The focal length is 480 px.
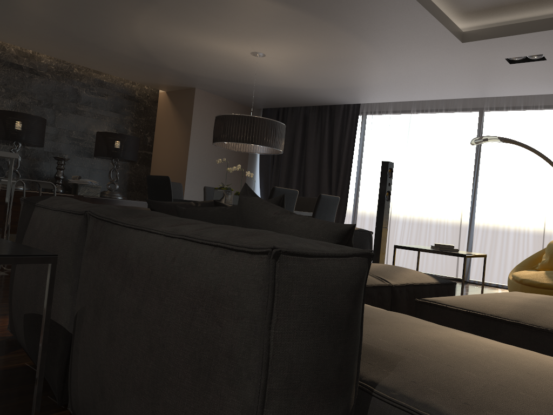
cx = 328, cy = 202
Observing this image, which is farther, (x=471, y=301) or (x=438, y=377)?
(x=471, y=301)

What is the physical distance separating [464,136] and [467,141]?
0.29 ft

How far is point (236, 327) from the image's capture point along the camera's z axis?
33.8 inches

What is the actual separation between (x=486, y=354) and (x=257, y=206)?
75cm

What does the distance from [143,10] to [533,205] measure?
5178 millimetres

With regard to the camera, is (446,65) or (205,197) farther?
(205,197)

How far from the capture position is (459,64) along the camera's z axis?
16.7 feet

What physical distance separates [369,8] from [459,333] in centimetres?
321

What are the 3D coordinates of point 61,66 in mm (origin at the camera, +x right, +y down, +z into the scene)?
(-3744, -1912, 6654)

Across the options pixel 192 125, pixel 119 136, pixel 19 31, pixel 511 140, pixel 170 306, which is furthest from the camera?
pixel 192 125

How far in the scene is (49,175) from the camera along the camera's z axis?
663cm

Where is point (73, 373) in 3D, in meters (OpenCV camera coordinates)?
(-0.77, 0.51, 1.42)

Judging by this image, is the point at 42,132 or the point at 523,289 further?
the point at 42,132

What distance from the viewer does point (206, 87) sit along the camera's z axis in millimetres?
7244

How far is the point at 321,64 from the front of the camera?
556cm

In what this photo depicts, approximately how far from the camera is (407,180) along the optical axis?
287 inches

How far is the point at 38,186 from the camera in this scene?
6.51 meters

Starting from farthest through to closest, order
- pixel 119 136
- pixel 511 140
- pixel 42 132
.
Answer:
pixel 119 136
pixel 42 132
pixel 511 140

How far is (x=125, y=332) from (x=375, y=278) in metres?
1.81

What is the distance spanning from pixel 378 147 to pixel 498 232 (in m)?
2.25

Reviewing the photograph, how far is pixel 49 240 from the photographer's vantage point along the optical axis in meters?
1.81

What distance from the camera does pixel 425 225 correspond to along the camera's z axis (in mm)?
7085

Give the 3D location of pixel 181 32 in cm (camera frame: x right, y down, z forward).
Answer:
(-155, -178, 499)
